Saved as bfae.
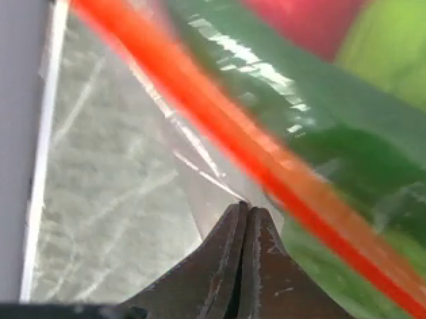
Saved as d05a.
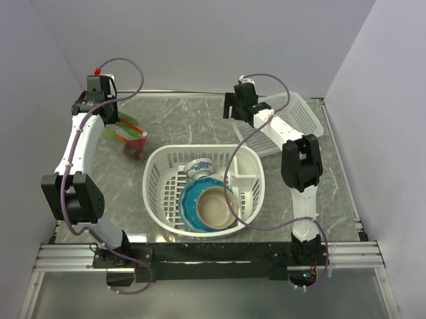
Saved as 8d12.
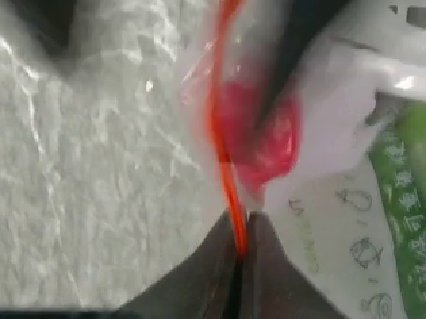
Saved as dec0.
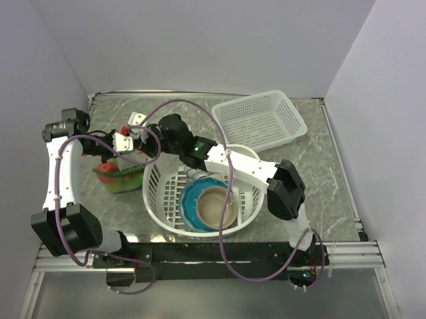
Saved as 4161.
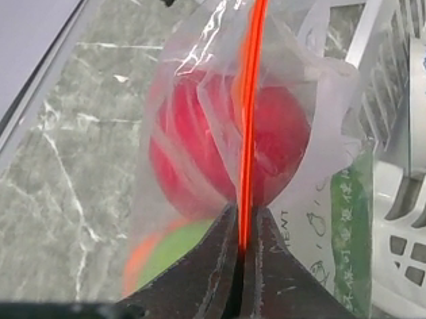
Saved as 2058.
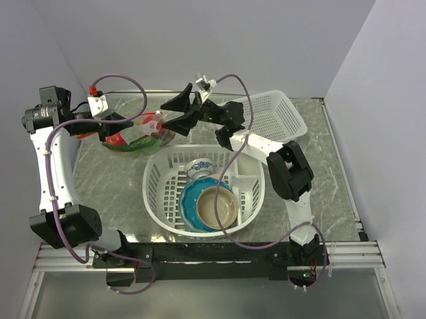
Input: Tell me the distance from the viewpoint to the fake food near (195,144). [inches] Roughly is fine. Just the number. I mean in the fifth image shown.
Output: 6
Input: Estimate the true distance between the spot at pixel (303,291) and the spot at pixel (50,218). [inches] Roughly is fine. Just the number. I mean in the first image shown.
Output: 14
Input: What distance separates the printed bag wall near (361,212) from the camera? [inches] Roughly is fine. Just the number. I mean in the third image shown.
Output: 7
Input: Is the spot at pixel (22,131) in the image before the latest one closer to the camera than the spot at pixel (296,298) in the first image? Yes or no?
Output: No
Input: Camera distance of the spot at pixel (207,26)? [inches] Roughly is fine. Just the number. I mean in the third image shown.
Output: 16
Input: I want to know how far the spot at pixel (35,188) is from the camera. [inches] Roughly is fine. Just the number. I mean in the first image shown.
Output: 16
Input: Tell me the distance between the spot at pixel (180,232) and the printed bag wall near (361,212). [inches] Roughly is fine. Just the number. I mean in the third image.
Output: 10
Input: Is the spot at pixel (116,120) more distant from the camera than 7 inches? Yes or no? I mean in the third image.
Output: Yes
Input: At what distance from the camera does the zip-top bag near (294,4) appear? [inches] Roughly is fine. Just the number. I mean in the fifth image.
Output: 6
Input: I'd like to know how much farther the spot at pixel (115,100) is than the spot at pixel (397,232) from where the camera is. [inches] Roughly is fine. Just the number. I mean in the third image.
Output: 10
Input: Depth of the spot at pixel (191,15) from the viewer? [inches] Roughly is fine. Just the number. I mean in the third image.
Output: 16
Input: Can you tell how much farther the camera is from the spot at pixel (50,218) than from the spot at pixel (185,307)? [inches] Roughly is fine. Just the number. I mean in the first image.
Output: 13
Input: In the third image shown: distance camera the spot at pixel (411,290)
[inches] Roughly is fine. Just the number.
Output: 7
